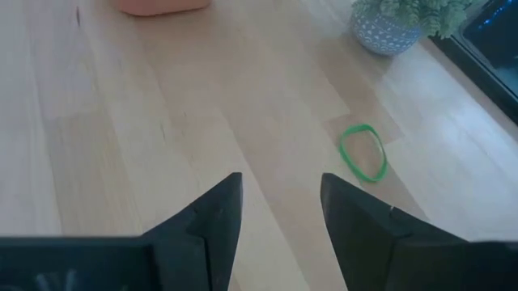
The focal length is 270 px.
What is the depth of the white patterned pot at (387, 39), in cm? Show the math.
True size ≈ 7.7 cm
Opposite edges: (352, 24), (410, 45)
Size in pixels = sqrt((410 - 352)^2 + (45 - 24)^2) = 62 px
Distance from the camera = focal length * true size / size in pixels = 270 * 7.7 / 62 = 33.5 cm
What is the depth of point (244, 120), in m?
0.255
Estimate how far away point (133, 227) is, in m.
0.185
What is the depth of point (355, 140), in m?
0.278
